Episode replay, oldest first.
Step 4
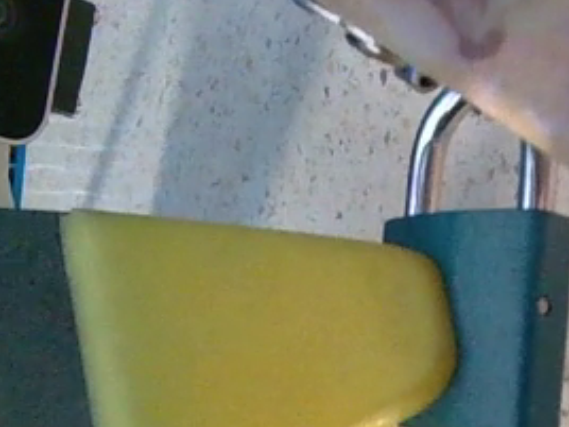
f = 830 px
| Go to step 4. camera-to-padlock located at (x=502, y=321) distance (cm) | 8 |
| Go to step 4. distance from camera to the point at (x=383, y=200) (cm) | 21 |
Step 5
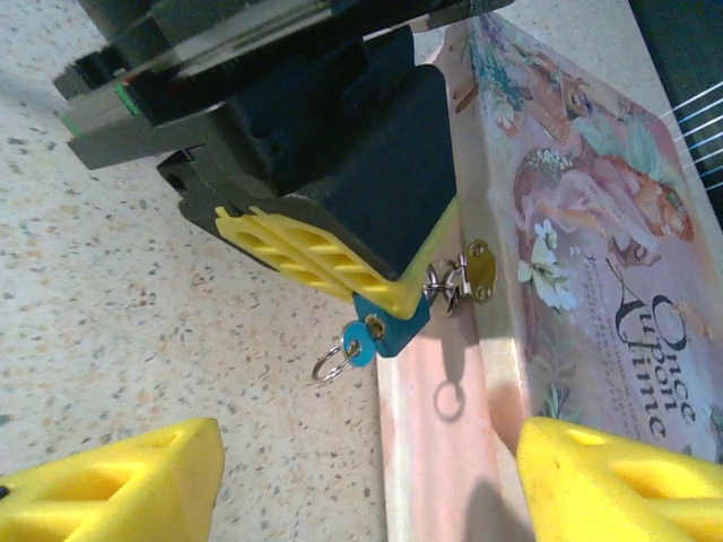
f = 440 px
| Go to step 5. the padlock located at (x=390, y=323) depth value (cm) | 14 |
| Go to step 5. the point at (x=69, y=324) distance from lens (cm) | 16 |
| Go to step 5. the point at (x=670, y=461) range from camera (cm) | 7 |
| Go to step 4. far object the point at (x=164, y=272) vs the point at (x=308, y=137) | point at (x=308, y=137) |
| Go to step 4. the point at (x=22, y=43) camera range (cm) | 16 |
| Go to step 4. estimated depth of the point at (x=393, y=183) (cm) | 21 |
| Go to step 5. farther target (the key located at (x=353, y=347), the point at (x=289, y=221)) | key located at (x=353, y=347) |
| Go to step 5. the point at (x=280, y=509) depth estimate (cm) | 17 |
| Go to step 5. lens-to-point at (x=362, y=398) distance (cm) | 21 |
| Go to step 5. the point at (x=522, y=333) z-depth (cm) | 15 |
